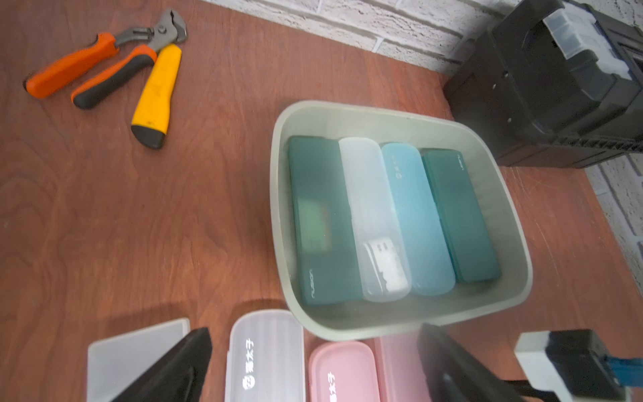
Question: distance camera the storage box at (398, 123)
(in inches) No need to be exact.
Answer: approximately 13 inches

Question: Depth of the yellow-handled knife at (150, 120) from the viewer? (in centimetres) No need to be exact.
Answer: approximately 26 centimetres

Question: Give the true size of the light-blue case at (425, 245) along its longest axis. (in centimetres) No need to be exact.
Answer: approximately 21 centimetres

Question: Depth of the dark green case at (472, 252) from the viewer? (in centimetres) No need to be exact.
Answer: approximately 32 centimetres

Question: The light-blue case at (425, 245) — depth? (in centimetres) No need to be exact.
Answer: approximately 32 centimetres

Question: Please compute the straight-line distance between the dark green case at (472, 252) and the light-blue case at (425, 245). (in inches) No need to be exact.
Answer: approximately 3 inches

